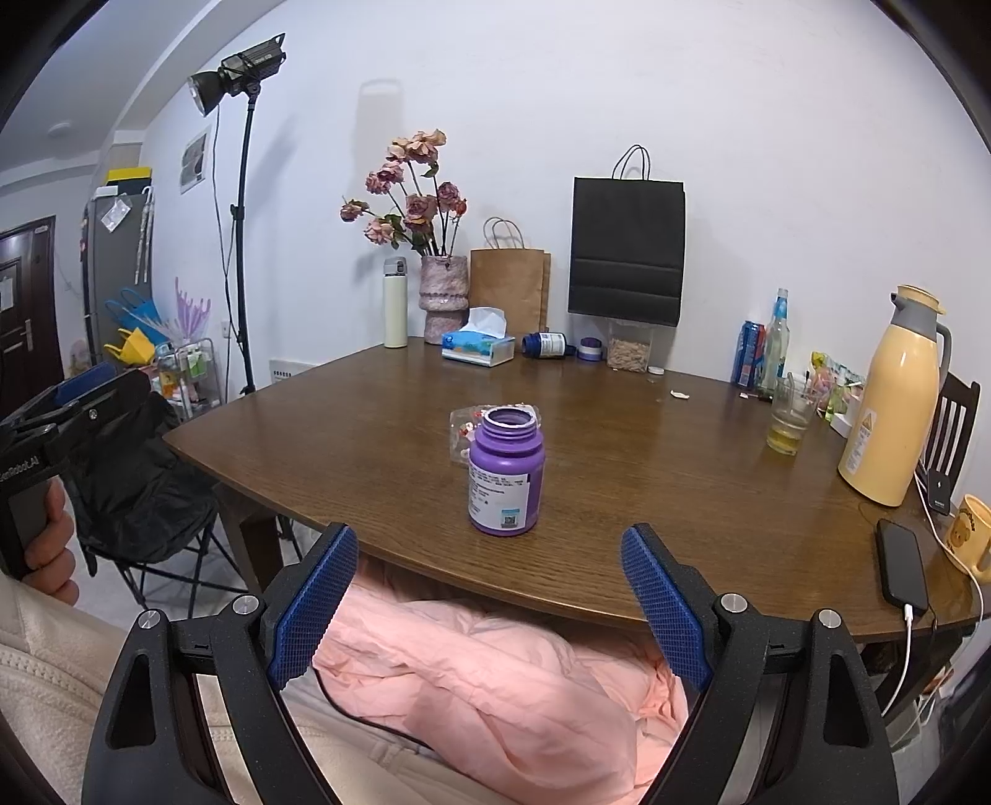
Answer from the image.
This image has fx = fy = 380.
If both were the same real size, which would look smaller in the photo: the cup or the purple bottle at x=506, y=471? Answer: the cup
Sliding the cup straight sideways out of the frame, which way is the longer trip, right or left? Answer: left
A puck slides from the cup horizontally toward the left border of the image. Will it go over the image's central vertical line? Answer: yes
Stretching a string straight from the camera to each, which of the purple bottle at x=506, y=471 or the cup needs more string? Answer: the cup
